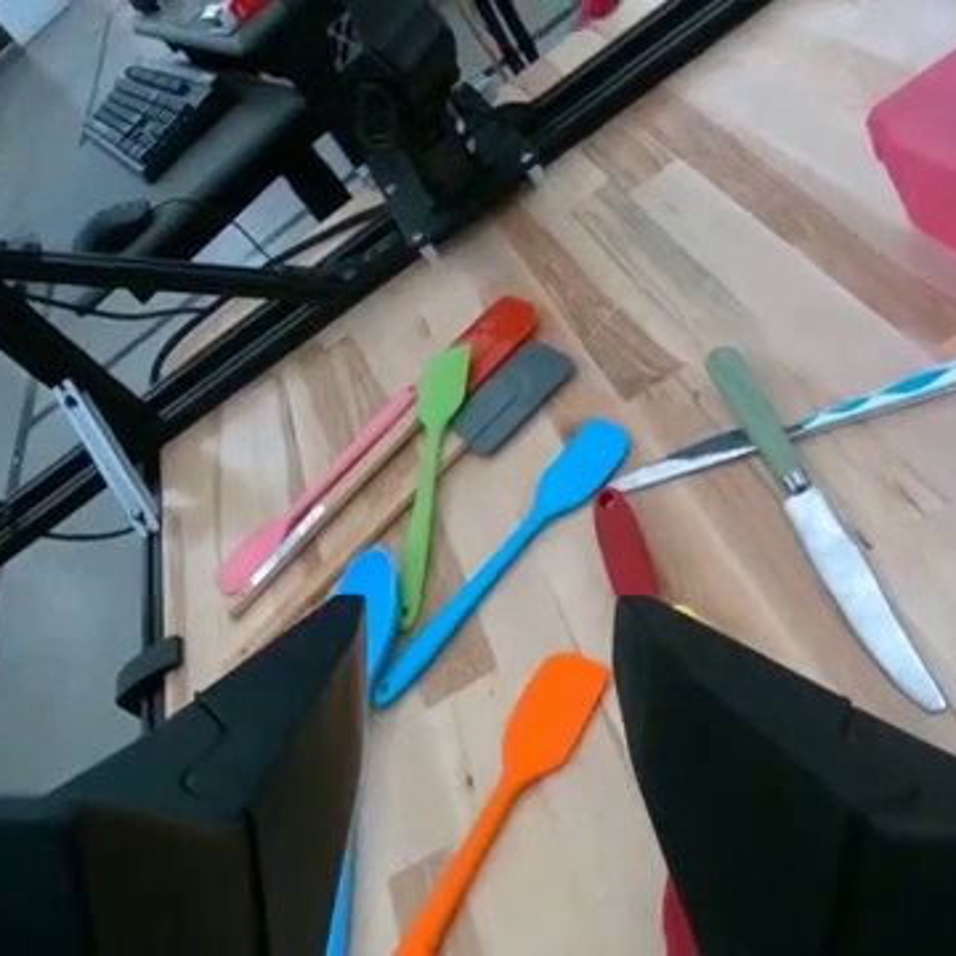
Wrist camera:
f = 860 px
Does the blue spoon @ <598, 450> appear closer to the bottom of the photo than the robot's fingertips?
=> No.
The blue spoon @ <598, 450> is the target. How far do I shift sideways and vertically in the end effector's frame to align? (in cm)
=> 9.6 centimetres to the right, 10.1 centimetres down.
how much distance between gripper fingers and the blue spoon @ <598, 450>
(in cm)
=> 39.8 centimetres.
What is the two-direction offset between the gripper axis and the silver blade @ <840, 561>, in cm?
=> 17.8 centimetres to the right, 11.1 centimetres down.
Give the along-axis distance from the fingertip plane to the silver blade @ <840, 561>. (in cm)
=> 24.7 centimetres.
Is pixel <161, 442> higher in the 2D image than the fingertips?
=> Yes.
